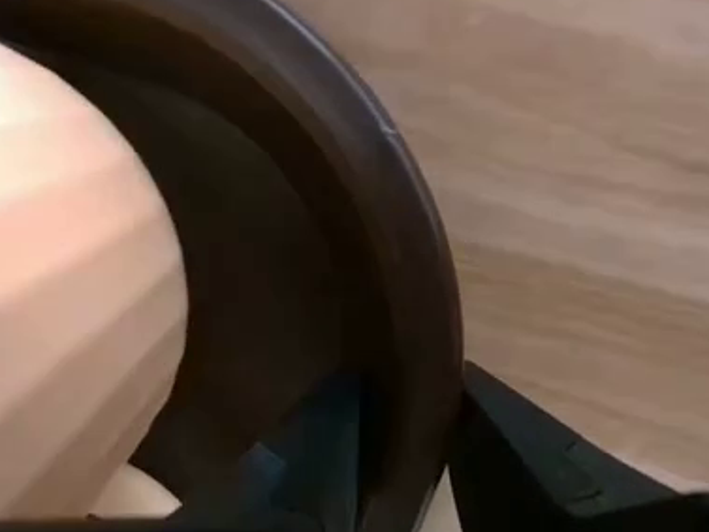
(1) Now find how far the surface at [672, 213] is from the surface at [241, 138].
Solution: about 6.9 centimeters
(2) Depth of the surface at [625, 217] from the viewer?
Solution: about 9.6 centimeters
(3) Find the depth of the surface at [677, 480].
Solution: about 10.6 centimeters
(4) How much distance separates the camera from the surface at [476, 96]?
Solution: about 9.6 centimeters
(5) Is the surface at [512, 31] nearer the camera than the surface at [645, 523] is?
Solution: no
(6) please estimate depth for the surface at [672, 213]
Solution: about 9.5 centimeters
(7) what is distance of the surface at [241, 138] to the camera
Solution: about 10.2 centimeters
